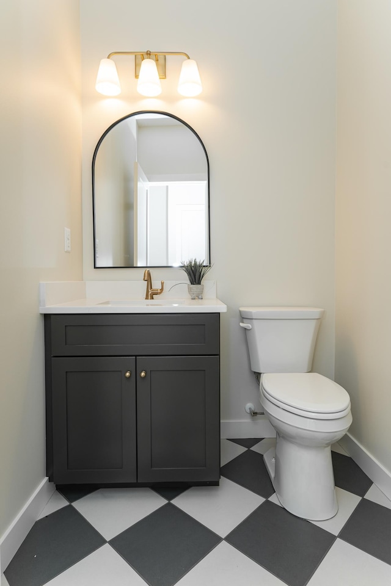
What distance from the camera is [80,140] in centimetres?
182

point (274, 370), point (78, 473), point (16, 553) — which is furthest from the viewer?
point (274, 370)

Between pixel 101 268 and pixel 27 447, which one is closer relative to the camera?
pixel 27 447

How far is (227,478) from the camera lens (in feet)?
4.86

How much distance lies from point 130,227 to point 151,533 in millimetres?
1456

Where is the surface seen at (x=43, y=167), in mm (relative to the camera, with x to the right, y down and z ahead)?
(-642, -529, 1345)

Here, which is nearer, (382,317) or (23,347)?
(23,347)

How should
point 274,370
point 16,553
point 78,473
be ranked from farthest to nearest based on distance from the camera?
point 274,370 > point 78,473 > point 16,553

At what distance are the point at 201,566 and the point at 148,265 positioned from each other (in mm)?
1362

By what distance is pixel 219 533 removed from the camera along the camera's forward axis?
115cm

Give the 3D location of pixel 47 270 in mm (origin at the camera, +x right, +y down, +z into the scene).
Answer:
(-649, -98, 1404)

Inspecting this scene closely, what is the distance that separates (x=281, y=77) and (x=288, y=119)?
24 centimetres

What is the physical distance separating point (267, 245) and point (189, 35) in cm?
126

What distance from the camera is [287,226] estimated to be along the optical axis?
185 cm

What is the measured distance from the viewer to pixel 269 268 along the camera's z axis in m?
1.86

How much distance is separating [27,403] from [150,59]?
1.79 meters

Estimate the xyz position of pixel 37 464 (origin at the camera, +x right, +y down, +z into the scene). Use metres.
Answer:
(-0.63, 0.68, 1.27)

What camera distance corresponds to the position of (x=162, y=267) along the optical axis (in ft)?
6.08

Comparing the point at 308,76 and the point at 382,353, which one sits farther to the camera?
the point at 308,76

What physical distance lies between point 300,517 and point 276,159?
1.74 meters

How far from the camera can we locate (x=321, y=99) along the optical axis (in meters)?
1.82

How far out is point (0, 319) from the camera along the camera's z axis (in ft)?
3.43

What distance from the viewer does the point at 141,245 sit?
1.86 m
